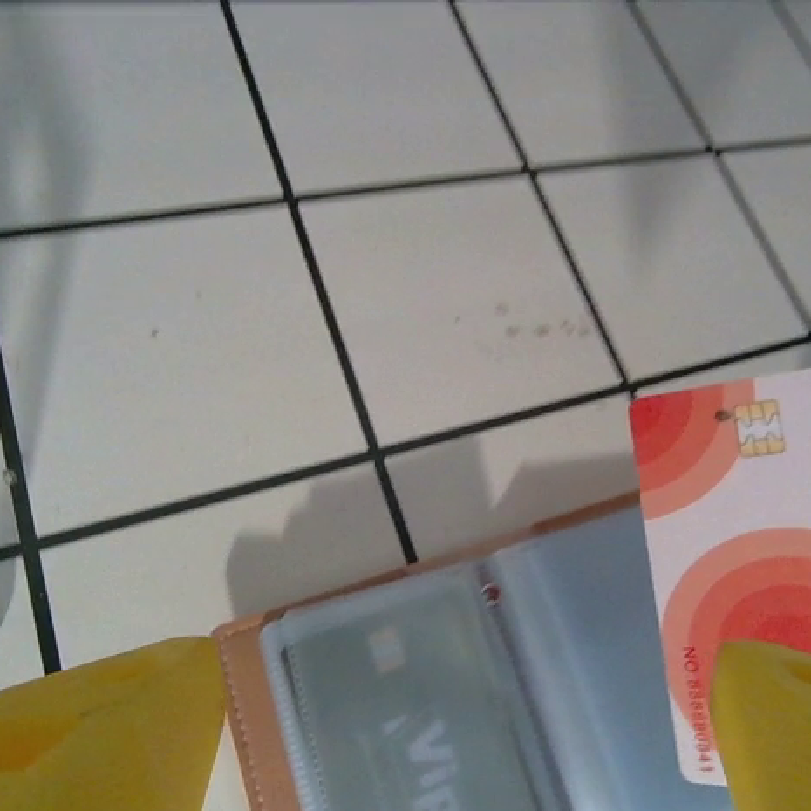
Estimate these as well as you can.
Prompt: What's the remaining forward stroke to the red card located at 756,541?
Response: 4.9 cm

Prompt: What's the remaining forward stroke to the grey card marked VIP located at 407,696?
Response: 6.7 cm

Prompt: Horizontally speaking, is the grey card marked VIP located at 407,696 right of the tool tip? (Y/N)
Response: N

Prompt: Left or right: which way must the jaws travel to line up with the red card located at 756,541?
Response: right

